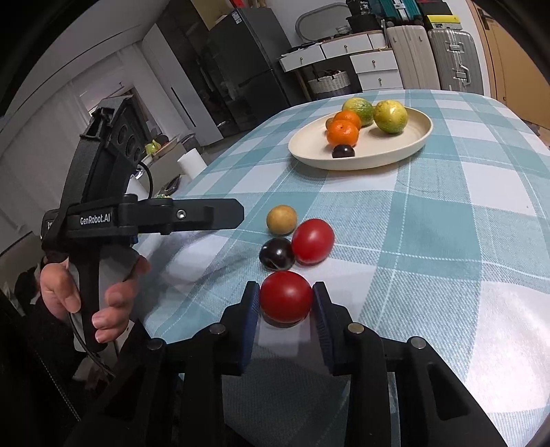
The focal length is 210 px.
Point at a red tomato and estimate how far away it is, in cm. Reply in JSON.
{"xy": [285, 292], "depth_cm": 11.2}
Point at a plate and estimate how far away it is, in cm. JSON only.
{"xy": [310, 148], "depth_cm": 28.7}
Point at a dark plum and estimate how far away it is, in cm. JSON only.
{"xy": [275, 253], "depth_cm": 14.9}
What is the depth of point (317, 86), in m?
1.45
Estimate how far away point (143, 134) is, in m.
0.16
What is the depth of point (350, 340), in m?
0.07
